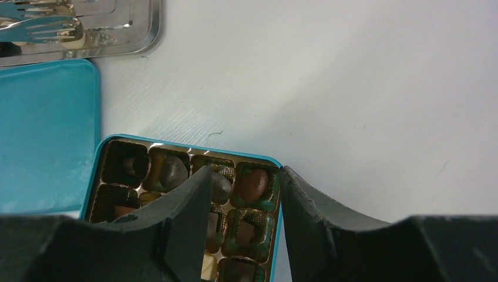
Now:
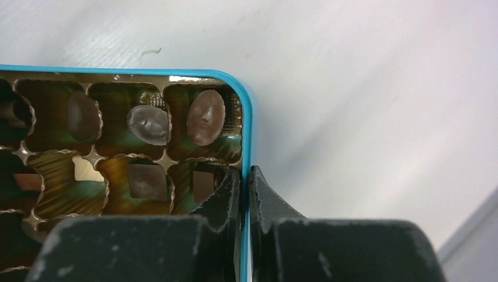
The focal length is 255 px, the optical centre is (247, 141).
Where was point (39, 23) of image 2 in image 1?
[145, 119]
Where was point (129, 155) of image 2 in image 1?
hidden
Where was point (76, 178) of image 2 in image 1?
hidden
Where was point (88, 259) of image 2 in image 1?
on the gripper
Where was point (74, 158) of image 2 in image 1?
hidden
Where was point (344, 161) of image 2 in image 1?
hidden
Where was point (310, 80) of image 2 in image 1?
[348, 151]
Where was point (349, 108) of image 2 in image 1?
[391, 177]
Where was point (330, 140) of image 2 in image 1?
[373, 208]
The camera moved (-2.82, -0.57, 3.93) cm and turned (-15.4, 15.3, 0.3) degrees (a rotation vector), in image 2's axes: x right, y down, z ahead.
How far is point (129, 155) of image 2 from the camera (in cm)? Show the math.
Match in image 1: hidden, so can't triangulate
Estimated depth ≈ 17.2 cm
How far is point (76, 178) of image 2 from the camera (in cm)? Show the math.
Match in image 1: hidden, so can't triangulate
Estimated depth ≈ 18.4 cm
